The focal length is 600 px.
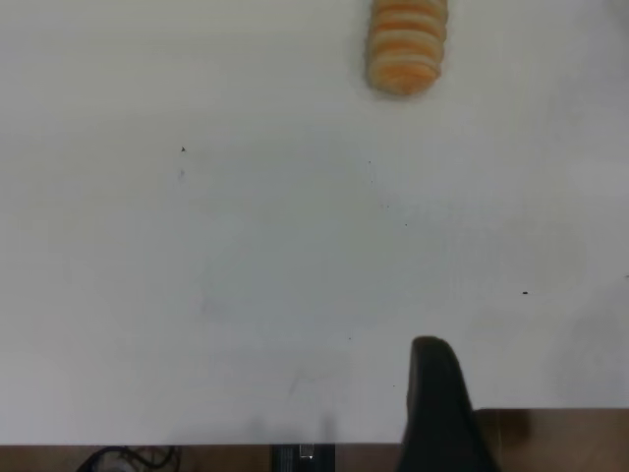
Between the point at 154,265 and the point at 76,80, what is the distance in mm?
178

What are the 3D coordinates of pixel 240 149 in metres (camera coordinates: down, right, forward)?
(-0.079, -0.068, 0.506)

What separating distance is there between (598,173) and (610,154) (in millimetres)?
22

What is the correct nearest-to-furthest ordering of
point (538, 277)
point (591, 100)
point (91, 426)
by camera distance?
1. point (91, 426)
2. point (538, 277)
3. point (591, 100)

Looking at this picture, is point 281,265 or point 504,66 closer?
point 281,265

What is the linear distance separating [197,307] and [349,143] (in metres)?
0.19

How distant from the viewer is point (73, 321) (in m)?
0.46

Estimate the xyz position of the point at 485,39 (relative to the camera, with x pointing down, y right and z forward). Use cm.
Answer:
(-18.4, 14.8, 54.7)

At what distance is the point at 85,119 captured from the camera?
505mm

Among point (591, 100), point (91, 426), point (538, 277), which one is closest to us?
point (91, 426)

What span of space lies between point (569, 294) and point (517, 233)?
0.06 metres

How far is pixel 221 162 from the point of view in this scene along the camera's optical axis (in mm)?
502

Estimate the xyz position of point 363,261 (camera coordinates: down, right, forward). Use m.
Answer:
(0.014, 0.034, 0.486)

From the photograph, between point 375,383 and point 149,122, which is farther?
point 149,122

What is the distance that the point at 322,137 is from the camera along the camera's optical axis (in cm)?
51.3

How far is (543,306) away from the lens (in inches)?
19.06

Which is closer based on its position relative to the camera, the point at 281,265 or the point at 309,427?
the point at 309,427

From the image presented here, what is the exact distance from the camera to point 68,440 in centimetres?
43.7

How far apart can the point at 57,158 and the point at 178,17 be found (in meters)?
0.16

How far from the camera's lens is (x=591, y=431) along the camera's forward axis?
1294mm

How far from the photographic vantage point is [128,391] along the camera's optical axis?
44.8 cm

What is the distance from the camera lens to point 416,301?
47.9cm
